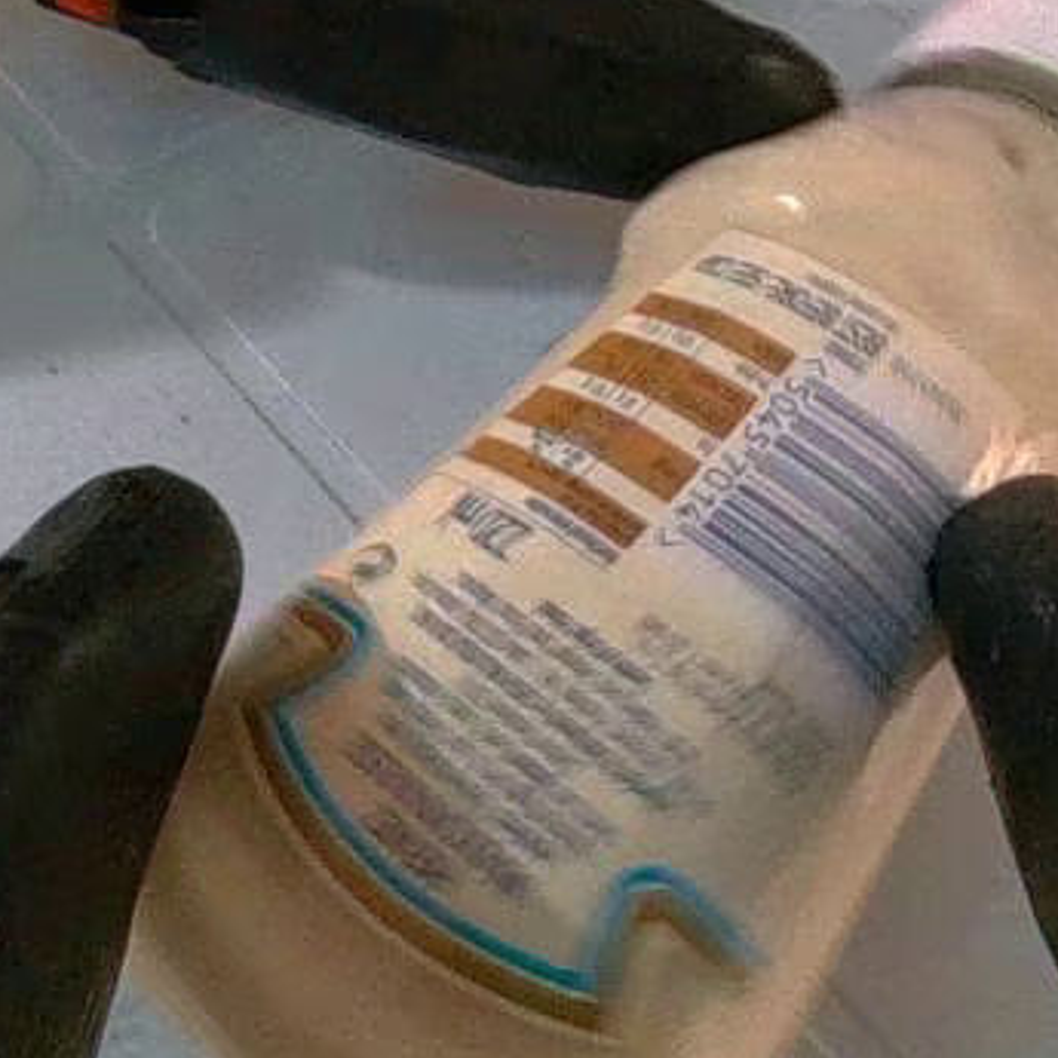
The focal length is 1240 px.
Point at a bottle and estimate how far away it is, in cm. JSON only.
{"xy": [544, 798], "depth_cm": 9.3}
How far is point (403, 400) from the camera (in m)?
0.15
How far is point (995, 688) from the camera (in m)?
0.09
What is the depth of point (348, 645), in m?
0.09
